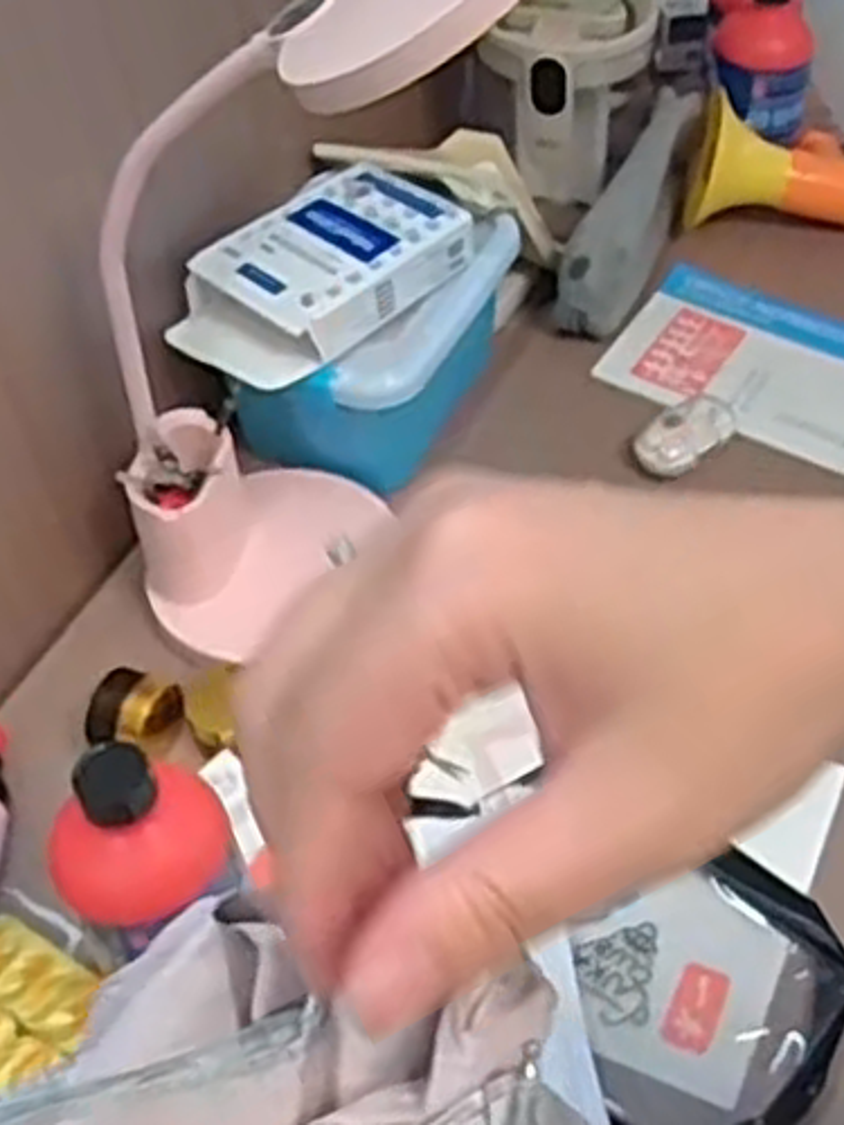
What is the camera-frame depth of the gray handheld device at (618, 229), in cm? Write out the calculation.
Edges: (693, 91), (572, 334)
Real span across the view ~ 19.1 cm
Span in the image = sqrt((693 - 572)**2 + (334 - 91)**2) = 271 px
Focal length ~ 1380 px
Distance = focal length * real span / span in the image = 1380 * 19.1 / 271 = 97.3 cm
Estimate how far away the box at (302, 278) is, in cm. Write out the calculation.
Edges: (186, 355), (438, 193)
Real span across the view ~ 17.4 cm
Span in the image = sqrt((438 - 186)**2 + (355 - 193)**2) = 300 px
Distance = focal length * real span / span in the image = 1380 * 17.4 / 300 = 80.0 cm
